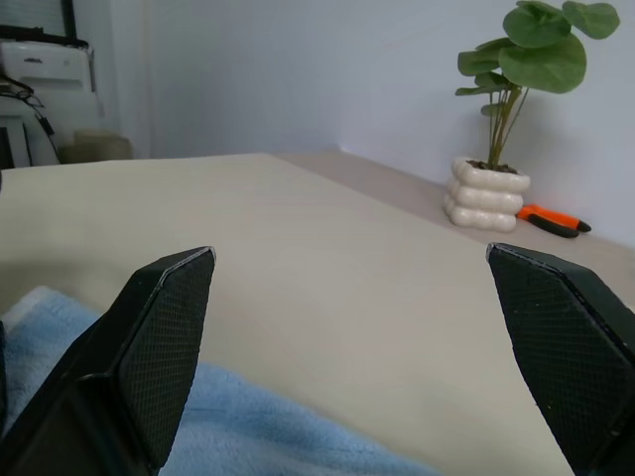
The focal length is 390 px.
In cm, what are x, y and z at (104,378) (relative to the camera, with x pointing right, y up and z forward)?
(-3.0, -2.0, 5.5)

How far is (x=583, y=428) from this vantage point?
6.6 cm

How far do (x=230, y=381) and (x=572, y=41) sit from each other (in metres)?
0.490

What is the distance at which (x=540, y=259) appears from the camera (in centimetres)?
8.2

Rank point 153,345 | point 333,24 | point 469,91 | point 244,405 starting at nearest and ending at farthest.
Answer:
point 153,345 < point 244,405 < point 469,91 < point 333,24

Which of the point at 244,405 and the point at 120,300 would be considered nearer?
the point at 120,300

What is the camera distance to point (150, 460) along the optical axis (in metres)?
0.065

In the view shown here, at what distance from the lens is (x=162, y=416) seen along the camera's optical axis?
0.225 feet

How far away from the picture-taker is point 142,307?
0.066 m

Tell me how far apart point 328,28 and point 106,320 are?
869mm

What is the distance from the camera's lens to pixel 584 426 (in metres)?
0.066

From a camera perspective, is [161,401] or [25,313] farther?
[25,313]

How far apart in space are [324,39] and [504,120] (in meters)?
0.468

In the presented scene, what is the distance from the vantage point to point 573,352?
6.8cm

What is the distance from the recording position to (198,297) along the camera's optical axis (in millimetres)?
91

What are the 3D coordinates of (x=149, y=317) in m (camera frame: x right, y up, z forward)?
(-0.028, -0.014, 0.065)

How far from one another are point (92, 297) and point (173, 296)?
0.764 ft

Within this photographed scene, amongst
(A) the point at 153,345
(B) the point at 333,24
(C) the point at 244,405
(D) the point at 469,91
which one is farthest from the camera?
(B) the point at 333,24

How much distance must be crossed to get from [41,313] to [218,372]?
0.125 meters

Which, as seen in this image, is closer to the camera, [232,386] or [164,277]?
[164,277]

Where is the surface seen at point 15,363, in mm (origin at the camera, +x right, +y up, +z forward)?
(-155, -66, 199)

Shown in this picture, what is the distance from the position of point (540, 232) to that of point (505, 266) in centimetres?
51.6

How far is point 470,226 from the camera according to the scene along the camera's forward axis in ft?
1.715
